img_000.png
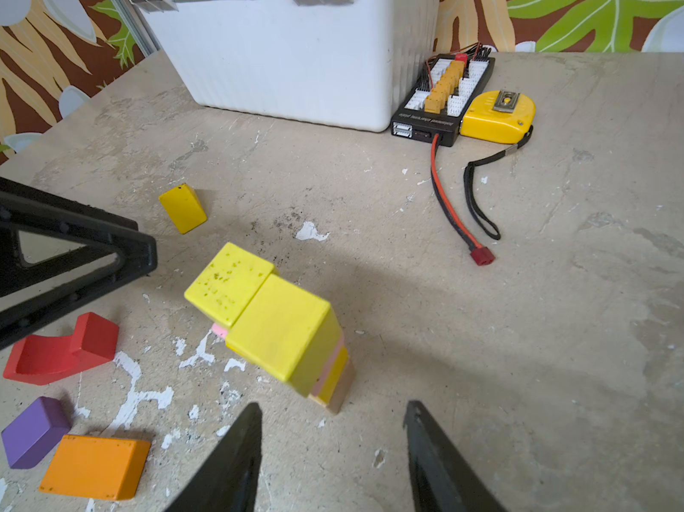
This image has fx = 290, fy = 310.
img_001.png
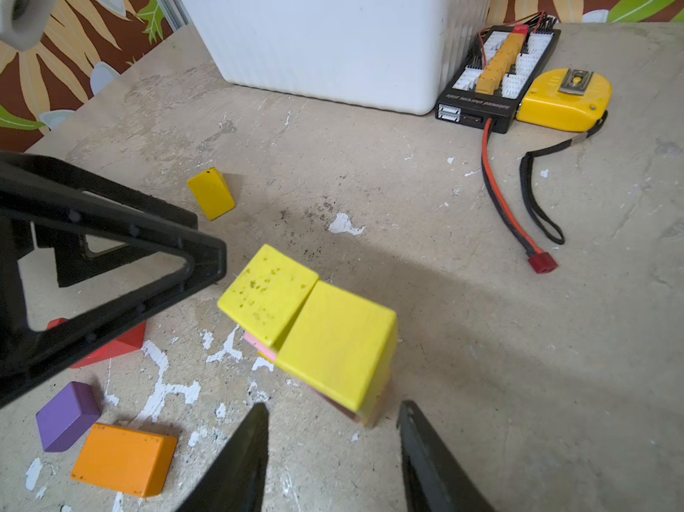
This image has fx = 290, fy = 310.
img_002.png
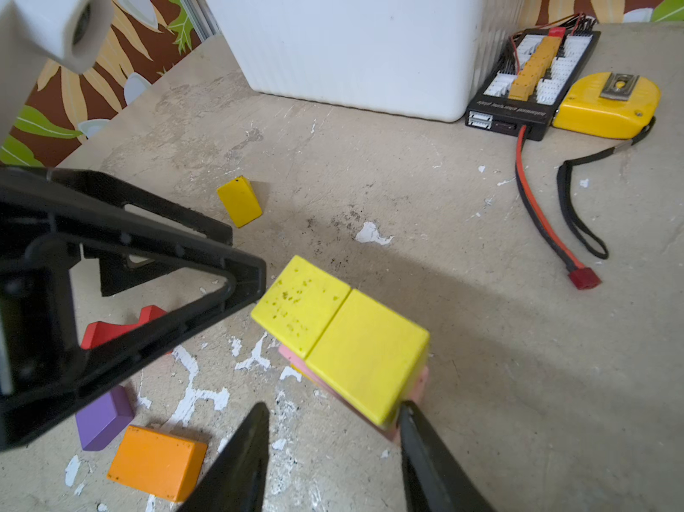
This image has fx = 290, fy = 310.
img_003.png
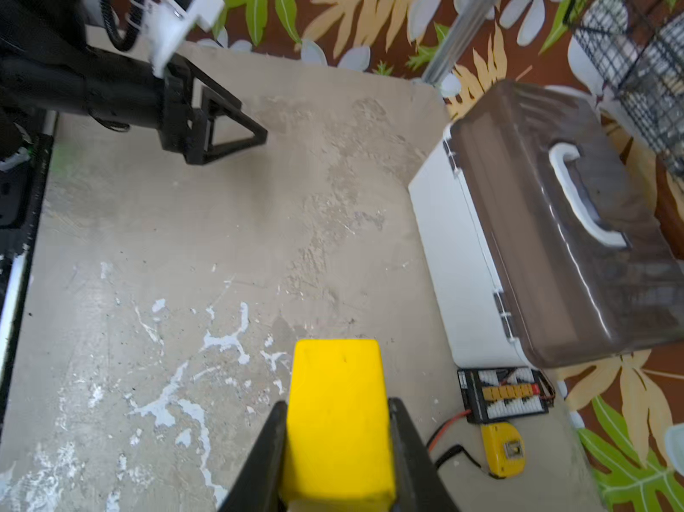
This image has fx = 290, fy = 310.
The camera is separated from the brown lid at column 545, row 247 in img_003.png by 30 cm.
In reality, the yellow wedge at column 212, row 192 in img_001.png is 3 cm wide.
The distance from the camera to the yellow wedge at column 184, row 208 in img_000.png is 29 cm.
